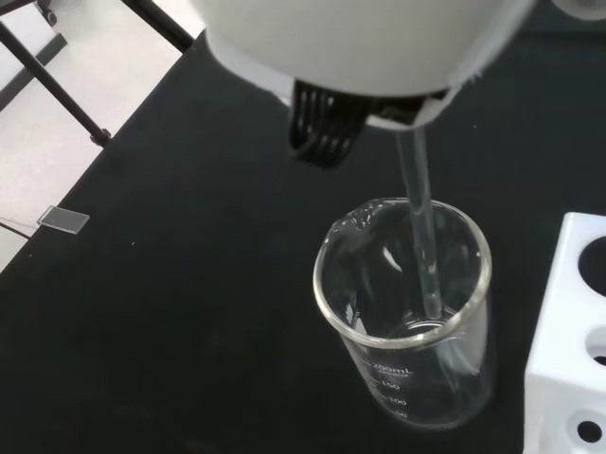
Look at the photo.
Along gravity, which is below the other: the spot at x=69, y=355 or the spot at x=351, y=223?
The spot at x=69, y=355 is lower.
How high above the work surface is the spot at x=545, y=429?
Its height is 1.2 inches.
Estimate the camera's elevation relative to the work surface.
The camera is at 11.0 inches.
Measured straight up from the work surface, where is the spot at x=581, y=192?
It's 0.0 inches up.
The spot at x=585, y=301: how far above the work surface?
Its height is 3.4 inches.
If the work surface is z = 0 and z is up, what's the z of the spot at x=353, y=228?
Its height is 3.6 inches.
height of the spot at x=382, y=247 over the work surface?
Its height is 3.1 inches.
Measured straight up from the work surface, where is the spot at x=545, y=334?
It's 3.4 inches up.
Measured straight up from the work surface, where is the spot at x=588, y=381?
Its height is 3.4 inches.
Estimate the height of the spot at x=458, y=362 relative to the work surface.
Its height is 2.4 inches.
